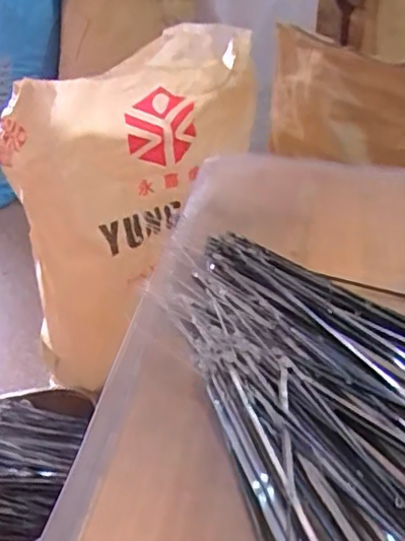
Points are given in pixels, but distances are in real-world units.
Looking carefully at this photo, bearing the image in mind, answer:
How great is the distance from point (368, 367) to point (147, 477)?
0.490 ft

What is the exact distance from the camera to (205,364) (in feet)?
1.222

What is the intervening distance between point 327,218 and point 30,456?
0.613 metres

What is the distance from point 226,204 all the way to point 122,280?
367mm

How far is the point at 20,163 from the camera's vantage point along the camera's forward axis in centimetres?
86.5

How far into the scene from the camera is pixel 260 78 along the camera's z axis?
40.89 inches

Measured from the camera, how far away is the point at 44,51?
5.137ft

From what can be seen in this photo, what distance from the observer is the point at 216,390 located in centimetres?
35.9

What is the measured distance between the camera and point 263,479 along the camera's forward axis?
316 millimetres

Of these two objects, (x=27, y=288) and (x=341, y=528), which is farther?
(x=27, y=288)

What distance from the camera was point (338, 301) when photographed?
0.442 m

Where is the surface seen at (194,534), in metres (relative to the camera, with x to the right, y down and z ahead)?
(-0.004, 0.126, 0.307)

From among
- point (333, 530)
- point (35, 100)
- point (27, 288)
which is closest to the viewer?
point (333, 530)

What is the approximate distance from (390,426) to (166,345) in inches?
5.63

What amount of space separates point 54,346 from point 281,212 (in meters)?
0.608

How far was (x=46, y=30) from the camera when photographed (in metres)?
1.558

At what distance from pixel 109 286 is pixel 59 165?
0.185 meters

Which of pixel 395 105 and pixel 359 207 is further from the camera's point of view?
pixel 395 105

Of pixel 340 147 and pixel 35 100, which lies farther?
pixel 340 147

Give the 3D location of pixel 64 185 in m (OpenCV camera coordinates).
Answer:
(-0.183, -0.113, 0.850)

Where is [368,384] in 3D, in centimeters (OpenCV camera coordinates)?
(9.8, 6.7, 37.2)

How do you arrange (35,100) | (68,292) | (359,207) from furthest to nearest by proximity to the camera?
(68,292) > (35,100) > (359,207)

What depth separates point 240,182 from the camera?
607 millimetres
